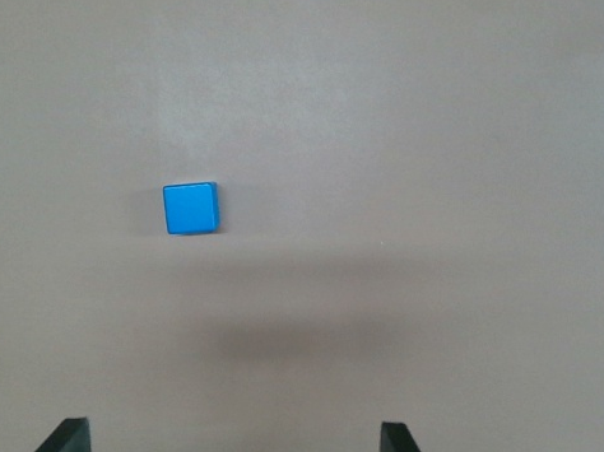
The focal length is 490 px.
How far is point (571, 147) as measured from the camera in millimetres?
563

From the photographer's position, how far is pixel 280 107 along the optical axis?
0.54 meters

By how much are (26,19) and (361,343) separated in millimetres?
510

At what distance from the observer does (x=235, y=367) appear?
56.8cm

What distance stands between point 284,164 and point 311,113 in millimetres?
62

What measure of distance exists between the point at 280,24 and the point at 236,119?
0.355 feet

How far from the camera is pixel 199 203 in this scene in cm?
49.8

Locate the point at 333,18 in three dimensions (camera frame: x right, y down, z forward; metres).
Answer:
(0.032, -0.218, 0.532)

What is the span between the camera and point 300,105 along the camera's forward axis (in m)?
0.54

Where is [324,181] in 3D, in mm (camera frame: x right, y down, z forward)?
(24, -49, 551)

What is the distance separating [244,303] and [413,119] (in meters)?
0.28

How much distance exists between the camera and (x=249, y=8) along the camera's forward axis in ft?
1.73

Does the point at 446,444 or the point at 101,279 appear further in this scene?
the point at 446,444

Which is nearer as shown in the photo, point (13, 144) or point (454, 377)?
point (13, 144)

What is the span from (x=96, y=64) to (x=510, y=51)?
17.41 inches

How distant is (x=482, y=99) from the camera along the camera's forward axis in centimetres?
55.1

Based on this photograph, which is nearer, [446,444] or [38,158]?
[38,158]

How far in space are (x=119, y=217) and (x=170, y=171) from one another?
0.08 metres

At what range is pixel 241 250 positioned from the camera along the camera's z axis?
55.4 centimetres

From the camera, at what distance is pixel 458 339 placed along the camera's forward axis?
1.904ft

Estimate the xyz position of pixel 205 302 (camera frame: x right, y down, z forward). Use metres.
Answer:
(-0.111, 0.088, 0.558)
